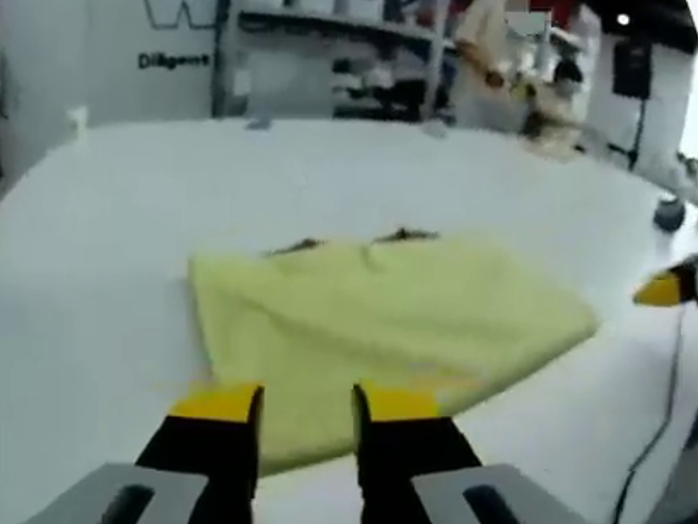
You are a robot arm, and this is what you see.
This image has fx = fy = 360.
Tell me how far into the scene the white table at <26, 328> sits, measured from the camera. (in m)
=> 0.203 meters or so.
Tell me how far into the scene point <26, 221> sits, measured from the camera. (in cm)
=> About 33.1 centimeters.
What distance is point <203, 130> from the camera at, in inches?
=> Roughly 32.5 inches from the viewpoint.
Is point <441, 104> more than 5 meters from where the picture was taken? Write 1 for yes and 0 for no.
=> 0
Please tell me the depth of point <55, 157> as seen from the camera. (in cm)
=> 54.4 centimeters.
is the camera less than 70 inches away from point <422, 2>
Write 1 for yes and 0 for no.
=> 0
